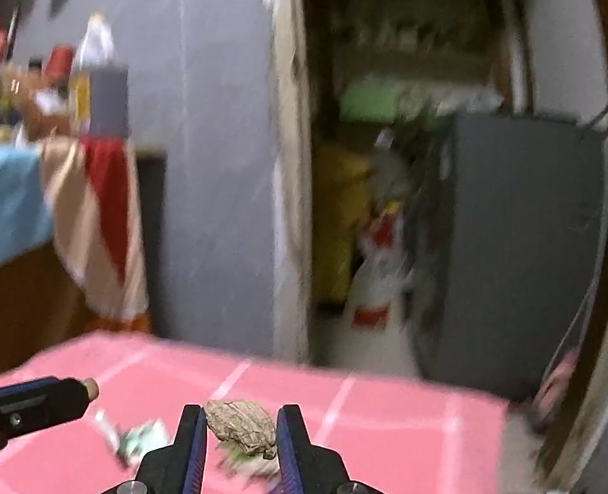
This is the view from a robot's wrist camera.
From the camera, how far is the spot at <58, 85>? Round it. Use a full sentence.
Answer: The spot at <58, 85> lies at roughly 65 centimetres from the camera.
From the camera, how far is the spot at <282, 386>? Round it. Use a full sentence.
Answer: The spot at <282, 386> lies at roughly 36 centimetres from the camera.
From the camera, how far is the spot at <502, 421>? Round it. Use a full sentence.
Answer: The spot at <502, 421> lies at roughly 31 centimetres from the camera.
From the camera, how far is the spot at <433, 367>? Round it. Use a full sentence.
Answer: The spot at <433, 367> lies at roughly 109 centimetres from the camera.
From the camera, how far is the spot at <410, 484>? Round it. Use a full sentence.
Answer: The spot at <410, 484> lies at roughly 23 centimetres from the camera.
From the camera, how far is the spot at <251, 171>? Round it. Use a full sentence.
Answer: The spot at <251, 171> lies at roughly 69 centimetres from the camera.
